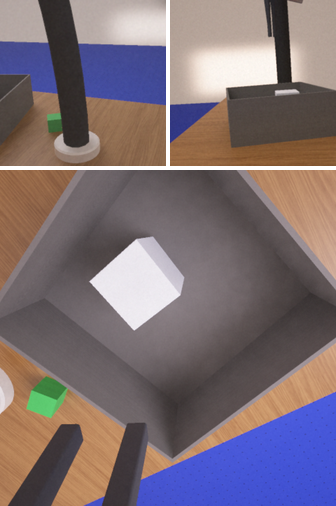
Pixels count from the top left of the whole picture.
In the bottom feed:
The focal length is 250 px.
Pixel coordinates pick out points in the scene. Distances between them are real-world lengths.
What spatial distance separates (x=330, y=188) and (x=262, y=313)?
12.7 cm

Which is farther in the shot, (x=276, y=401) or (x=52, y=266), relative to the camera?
(x=276, y=401)

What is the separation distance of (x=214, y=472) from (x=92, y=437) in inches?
50.98

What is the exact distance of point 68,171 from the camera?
235 mm

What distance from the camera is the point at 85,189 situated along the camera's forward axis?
17.3 centimetres

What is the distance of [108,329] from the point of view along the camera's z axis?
0.292 m

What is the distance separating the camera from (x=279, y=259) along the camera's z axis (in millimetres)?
242

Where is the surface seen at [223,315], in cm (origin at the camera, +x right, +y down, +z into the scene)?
(6.2, -2.4, 27.1)

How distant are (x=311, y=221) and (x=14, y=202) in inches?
11.26

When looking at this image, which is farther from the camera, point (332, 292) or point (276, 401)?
point (276, 401)

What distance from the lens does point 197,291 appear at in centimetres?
26.3

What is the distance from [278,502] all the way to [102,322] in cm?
174.4

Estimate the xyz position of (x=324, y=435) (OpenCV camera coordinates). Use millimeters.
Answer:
(818, 510, 1252)

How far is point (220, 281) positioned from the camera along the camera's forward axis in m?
0.257

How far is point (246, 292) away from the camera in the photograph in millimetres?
258

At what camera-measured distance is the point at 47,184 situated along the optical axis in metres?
0.241
